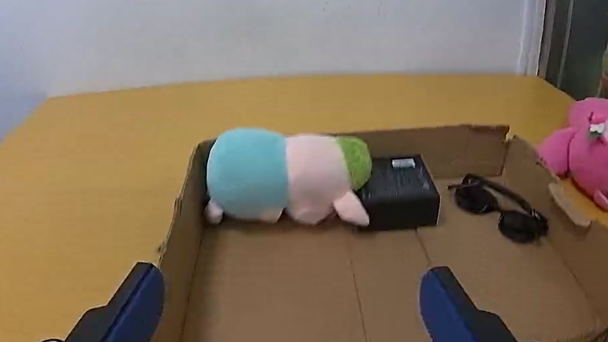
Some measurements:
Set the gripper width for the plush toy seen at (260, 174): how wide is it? 9 centimeters
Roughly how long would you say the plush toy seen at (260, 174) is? 18 centimeters
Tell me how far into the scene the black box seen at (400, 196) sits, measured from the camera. 45 centimeters
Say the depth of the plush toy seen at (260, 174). 43 centimeters
